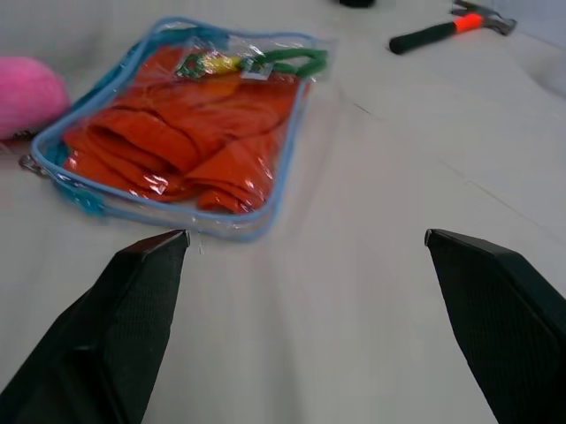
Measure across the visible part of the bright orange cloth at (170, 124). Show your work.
True size ≈ 14.2 cm
Edge pixels: (105, 108), (277, 151)
Size in the image = √((277 - 105)² + (151 - 108)²) = 177 px
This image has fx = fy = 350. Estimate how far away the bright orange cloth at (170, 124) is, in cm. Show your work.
Depth = focal length × true size / size in the image = 350 × 14.2 / 177 = 28.1 cm
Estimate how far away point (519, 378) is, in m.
0.063
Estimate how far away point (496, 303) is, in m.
0.070
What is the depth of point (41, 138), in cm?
25.0
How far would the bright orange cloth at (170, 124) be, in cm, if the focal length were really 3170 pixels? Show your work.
Depth = focal length × true size / size in the image = 3170 × 14.2 / 177 = 254.3 cm
